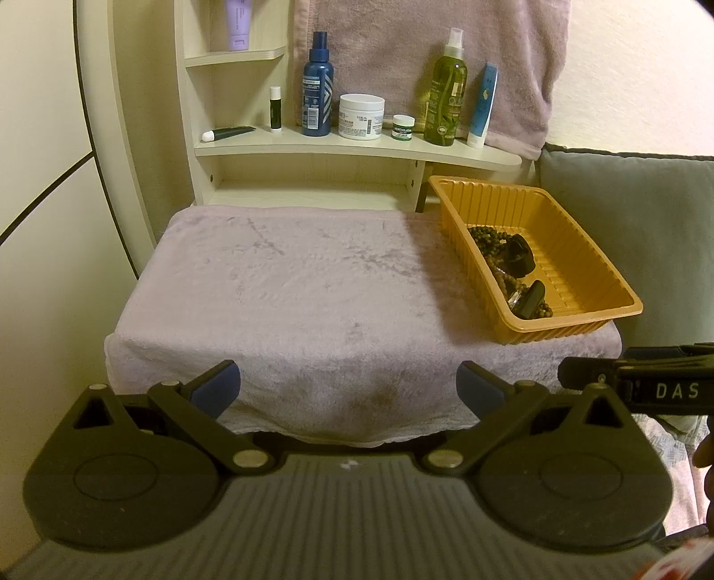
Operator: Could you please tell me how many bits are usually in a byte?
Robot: Eight bits.
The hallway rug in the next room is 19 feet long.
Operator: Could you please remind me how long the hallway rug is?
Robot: The hallway rug is 19 feet long.
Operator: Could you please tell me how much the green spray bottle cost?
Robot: I'm sorry, but the photo can't tell me what the bottle cost.
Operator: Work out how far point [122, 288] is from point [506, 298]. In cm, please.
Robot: around 64.0 cm
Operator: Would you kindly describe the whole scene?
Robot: A low surface draped with a pale mauve cloth stands in front of a cream shelf unit holding bottles, jars and tubes. A yellow-orange plastic basket with dark beaded items inside sits on the right, next to a grey cushion. Dark gripper parts are visible along the bottom of the view.
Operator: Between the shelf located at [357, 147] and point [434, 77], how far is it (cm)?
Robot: around 15.3 cm
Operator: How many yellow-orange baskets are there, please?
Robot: Just one basket.
